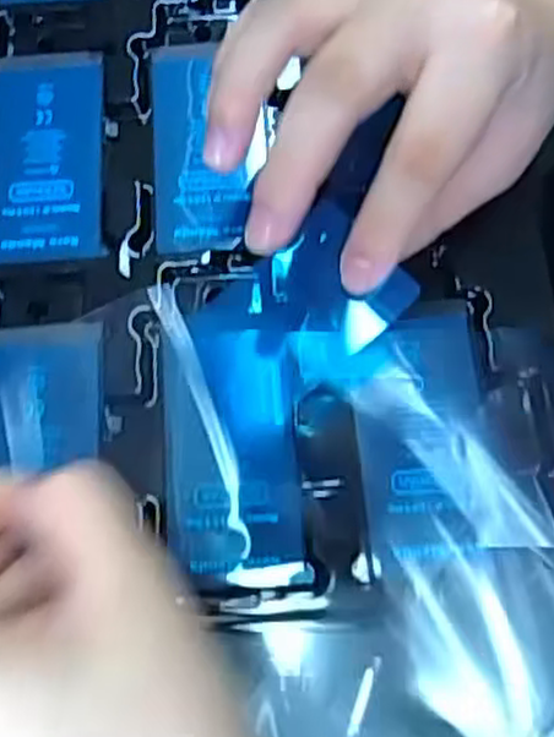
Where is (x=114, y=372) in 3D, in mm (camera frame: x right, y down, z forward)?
(-55, 0, 295)

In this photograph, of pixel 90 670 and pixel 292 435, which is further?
pixel 292 435

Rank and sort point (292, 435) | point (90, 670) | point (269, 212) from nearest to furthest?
point (90, 670)
point (269, 212)
point (292, 435)

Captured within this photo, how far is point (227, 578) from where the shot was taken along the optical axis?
0.924 ft

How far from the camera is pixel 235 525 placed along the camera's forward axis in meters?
0.284

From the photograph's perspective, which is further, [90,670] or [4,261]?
[4,261]

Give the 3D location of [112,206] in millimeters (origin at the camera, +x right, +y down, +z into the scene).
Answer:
(-60, -58, 305)

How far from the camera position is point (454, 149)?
0.229 metres

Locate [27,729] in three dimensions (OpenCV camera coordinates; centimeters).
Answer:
(-4.8, 6.6, 18.0)

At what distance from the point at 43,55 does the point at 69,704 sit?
0.233 metres

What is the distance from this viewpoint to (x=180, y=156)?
0.310m

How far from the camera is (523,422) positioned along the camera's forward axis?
0.936ft

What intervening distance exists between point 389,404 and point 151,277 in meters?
0.090

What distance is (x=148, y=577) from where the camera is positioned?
0.684 feet

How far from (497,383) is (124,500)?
13.1 cm

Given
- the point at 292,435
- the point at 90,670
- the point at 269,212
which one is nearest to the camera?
the point at 90,670

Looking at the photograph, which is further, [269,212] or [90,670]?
[269,212]

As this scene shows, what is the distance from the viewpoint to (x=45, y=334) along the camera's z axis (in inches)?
11.74

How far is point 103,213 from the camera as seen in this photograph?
0.302 metres

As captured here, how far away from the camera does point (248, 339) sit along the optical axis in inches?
11.74

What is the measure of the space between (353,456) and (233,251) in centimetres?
8.0

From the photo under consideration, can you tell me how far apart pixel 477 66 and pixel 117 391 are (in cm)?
15.5
